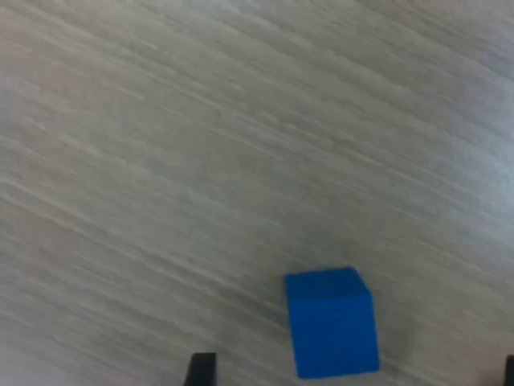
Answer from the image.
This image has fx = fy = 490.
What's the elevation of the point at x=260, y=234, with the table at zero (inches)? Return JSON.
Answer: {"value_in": 0.0}
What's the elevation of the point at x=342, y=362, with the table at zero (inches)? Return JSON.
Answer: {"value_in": 1.1}
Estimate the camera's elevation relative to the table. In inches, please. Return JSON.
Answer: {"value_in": 6.4}
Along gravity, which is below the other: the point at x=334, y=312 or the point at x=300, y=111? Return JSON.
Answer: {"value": "point at x=300, y=111"}
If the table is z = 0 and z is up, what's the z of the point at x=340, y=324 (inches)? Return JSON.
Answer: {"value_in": 1.0}
